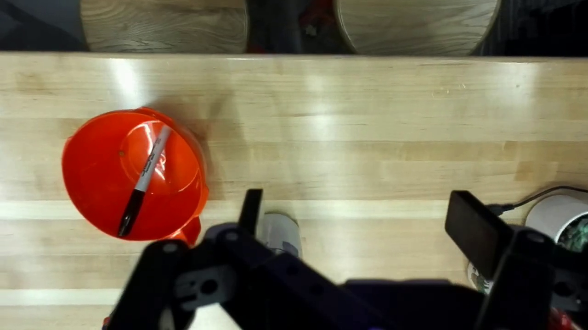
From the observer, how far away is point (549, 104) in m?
0.403

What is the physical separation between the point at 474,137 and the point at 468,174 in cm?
4.9

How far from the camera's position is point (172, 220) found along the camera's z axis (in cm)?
37.7

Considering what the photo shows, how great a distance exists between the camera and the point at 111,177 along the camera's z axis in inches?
15.37

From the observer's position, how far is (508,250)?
103 mm

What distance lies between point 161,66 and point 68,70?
104 mm

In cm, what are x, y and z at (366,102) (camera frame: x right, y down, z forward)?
(8.5, -7.4, 39.8)

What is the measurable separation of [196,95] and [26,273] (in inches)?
13.52

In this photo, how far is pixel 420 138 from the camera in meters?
0.412

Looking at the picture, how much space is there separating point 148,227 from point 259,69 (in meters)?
0.218

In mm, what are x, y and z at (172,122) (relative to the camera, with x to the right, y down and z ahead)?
(-120, -43, 330)

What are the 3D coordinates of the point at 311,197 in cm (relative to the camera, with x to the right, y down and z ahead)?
(2.1, 4.0, 43.1)

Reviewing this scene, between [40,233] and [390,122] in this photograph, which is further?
[40,233]

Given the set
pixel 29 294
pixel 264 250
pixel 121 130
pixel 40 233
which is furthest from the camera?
pixel 29 294

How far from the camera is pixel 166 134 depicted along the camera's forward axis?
38.3cm

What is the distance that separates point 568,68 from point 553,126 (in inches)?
2.67

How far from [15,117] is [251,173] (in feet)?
0.917

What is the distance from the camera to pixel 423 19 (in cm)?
67.5

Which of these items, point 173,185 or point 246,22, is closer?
point 173,185

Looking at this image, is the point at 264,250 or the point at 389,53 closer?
the point at 264,250

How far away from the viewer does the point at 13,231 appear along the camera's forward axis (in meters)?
0.433

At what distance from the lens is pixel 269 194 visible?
0.427 metres

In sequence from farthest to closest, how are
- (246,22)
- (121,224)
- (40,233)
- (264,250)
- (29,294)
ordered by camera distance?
(246,22), (29,294), (40,233), (121,224), (264,250)
